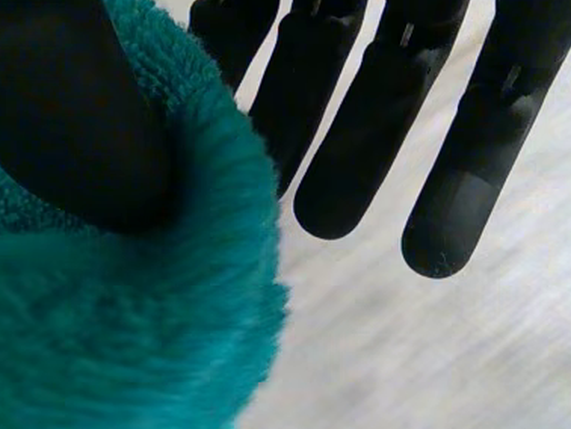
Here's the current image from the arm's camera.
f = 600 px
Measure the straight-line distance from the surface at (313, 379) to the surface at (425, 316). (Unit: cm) 10.8
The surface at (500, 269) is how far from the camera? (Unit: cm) 51.2
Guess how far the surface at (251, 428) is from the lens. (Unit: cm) 48.5
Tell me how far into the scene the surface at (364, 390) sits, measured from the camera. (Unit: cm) 49.3
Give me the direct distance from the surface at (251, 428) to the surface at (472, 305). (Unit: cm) 21.2
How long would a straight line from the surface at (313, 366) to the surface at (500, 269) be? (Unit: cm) 17.9
